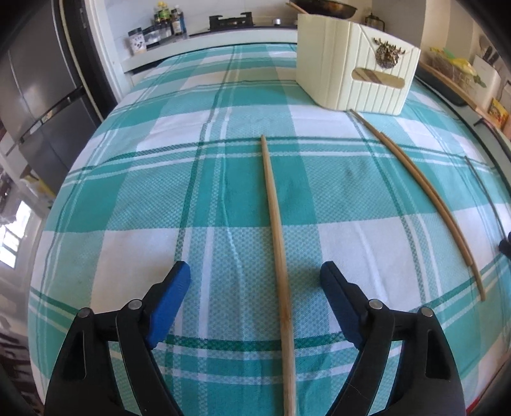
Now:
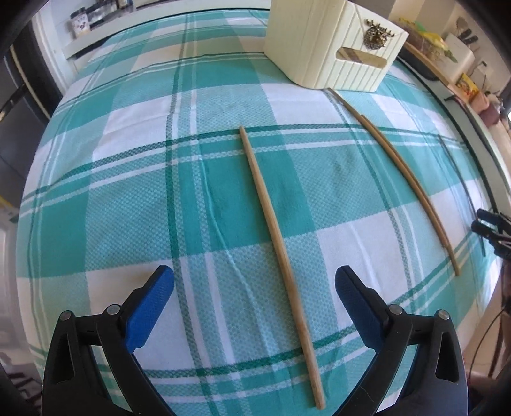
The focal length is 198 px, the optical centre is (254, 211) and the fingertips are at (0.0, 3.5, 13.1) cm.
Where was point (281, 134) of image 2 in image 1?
[298, 143]
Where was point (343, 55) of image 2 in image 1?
[363, 77]
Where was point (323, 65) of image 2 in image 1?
[342, 86]
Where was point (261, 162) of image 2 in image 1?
[275, 163]
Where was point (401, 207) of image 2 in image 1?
[416, 215]
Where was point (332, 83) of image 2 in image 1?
[354, 105]
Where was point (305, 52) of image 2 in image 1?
[325, 75]
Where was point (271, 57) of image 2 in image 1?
[301, 83]
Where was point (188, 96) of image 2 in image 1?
[224, 111]
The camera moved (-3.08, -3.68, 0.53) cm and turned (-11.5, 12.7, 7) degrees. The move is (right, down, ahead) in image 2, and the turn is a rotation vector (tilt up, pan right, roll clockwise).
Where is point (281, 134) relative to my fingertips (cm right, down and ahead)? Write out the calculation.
In image 1: (298, 143)
Lens distortion: small
Without the rotation = (298, 143) rotated by (11.5, -12.7, -7) degrees = (244, 94)
Parallax in y = 94 - 134 = -40 px
Pixels from centre = 94 - 211 = -117 px
Depth = (focal length * move down - pixels from centre * move ahead) / parallax = (198 * (-3.68) - (-117) * 0.53) / (-40) = (-728.64 - (-62.01)) / (-40) = -666.63 / (-40) = 16.7 cm
Right of the camera ~ 2.5 cm
Down from the camera ~ -7.0 cm
Offset = (right, down, depth) - fingertips = (2.5, -7.0, 16.7) - (0.0, 3.5, 13.1) = (2.5, -10.5, 3.6) cm
Between the fingers? no
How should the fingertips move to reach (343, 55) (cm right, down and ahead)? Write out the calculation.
In image 1: (363, 77)
Lens distortion: large, but it has little effect on this depth
Without the rotation = (363, 77) rotated by (11.5, -12.7, -7) degrees = (305, 14)
Parallax in y = 14 - 55 = -41 px
Pixels from centre = 14 - 211 = -197 px
Depth = (focal length * move down - pixels from centre * move ahead) / parallax = (198 * (-3.68) - (-197) * 0.53) / (-41) = (-728.64 - (-104.41)) / (-41) = -624.23 / (-41) = 15.2 cm
Right of the camera ~ 10.0 cm
Down from the camera ~ -17.5 cm
Offset = (right, down, depth) - fingertips = (10.0, -17.5, 15.2) - (0.0, 3.5, 13.1) = (10.0, -21.0, 2.1) cm
Between the fingers? no
